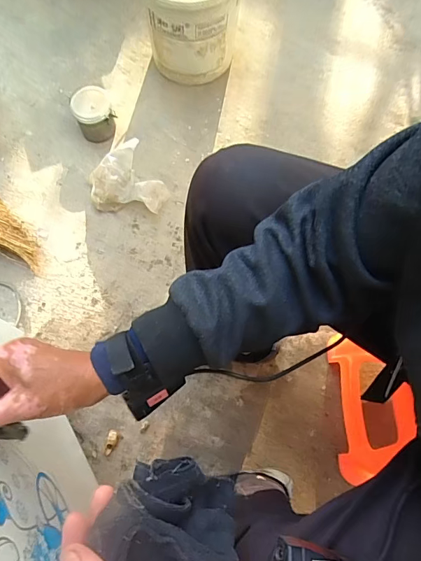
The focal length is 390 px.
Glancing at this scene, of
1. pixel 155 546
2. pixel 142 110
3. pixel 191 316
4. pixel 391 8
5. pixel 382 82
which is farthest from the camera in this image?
pixel 391 8

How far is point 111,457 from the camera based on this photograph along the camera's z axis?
32.09 inches

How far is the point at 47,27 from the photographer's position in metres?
1.26

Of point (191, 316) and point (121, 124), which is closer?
point (191, 316)

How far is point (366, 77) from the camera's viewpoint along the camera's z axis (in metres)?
1.24

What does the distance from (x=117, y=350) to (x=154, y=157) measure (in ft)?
2.75

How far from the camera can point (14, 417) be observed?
0.34 m

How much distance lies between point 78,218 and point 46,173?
0.18 metres

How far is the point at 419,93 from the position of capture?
1.23 meters

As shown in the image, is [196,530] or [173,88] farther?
[173,88]

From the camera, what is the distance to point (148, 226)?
1.02 m

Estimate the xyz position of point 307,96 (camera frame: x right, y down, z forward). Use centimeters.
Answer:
(27.3, -51.9, 122.2)

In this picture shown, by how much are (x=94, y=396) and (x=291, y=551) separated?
0.700ft

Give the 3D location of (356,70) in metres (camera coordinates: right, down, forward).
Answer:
(0.418, -0.601, 1.254)

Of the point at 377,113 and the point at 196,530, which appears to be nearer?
the point at 196,530

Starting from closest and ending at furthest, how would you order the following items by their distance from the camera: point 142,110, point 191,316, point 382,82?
point 191,316 < point 142,110 < point 382,82

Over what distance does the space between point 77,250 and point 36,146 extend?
0.34m

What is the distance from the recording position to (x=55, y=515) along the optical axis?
433 mm

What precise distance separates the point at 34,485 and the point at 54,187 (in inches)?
32.40

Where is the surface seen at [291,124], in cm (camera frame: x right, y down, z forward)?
(22.0, -42.8, 117.3)

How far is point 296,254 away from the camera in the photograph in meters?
0.35

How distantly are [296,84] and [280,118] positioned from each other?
0.16 meters

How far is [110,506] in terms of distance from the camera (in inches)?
10.31
